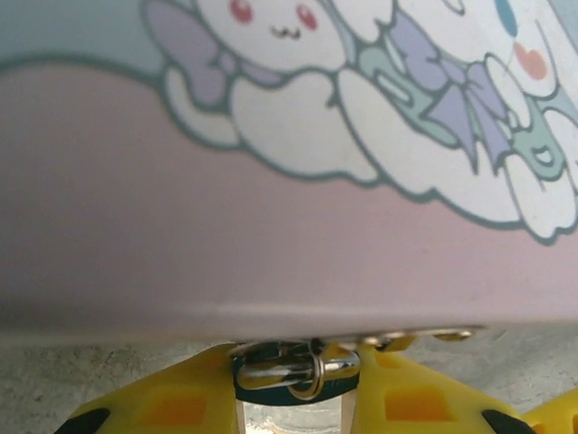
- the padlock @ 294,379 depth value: 7.2 centimeters.
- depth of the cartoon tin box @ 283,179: 4.2 centimeters.
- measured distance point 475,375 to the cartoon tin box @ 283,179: 19.6 centimeters.
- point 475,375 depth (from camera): 19.4 centimeters.
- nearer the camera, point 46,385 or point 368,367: Point 368,367.
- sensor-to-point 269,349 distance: 7.4 centimeters.
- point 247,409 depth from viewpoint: 12.8 centimeters.
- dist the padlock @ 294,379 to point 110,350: 6.1 centimeters.
